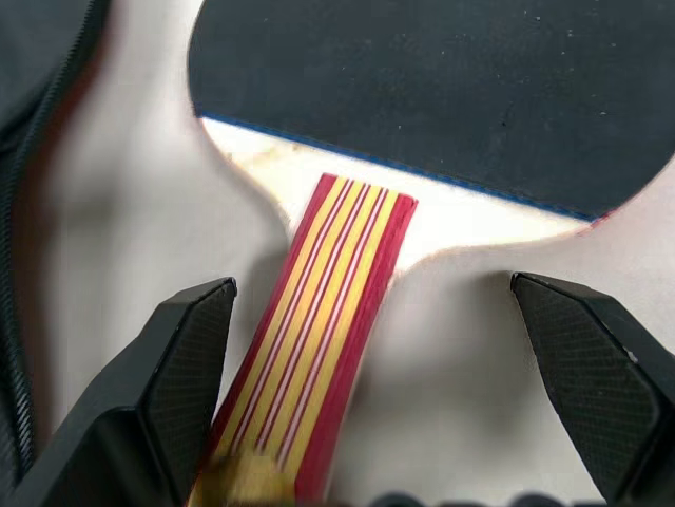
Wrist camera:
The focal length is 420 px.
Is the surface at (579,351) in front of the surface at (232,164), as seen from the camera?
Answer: yes
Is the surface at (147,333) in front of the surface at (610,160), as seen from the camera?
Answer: yes
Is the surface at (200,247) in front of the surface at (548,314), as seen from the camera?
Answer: no
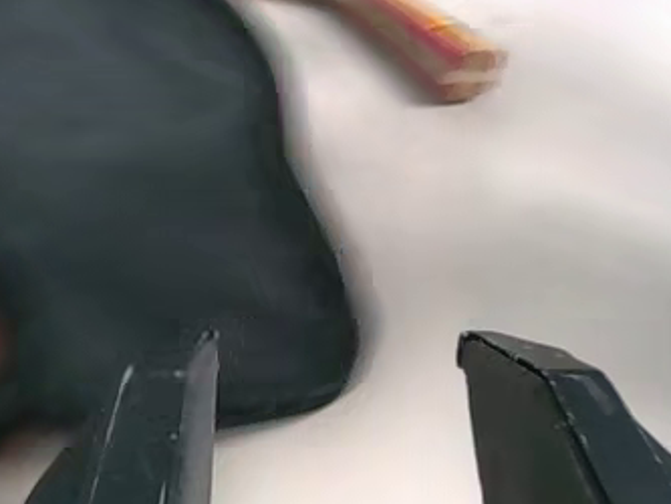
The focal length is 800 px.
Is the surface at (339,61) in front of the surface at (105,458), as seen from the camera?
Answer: no
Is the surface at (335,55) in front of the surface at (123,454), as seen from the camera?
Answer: no
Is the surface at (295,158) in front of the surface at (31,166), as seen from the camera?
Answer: no
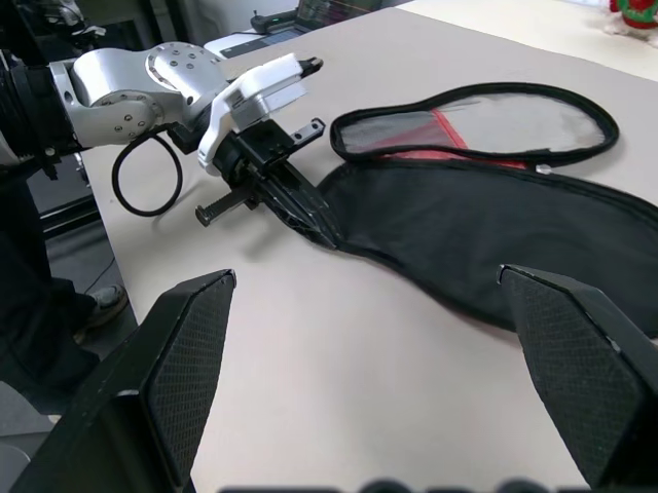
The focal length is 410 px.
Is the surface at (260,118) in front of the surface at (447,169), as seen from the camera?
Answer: yes
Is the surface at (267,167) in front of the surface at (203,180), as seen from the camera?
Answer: yes
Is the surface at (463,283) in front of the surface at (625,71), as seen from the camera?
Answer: yes
